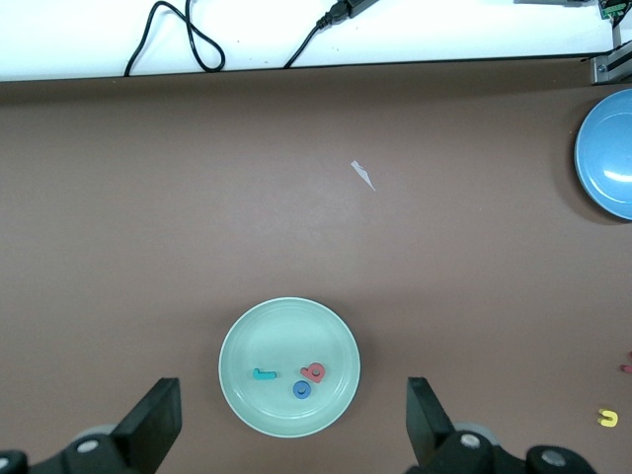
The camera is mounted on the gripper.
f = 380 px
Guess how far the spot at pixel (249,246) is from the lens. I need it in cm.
Around 55.7 cm.
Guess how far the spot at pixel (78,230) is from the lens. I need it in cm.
Around 54.8 cm.
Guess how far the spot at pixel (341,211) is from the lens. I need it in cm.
Around 56.3 cm.
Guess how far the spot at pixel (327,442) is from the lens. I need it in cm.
Around 55.8 cm.
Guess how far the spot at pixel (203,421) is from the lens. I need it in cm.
Around 55.2 cm.
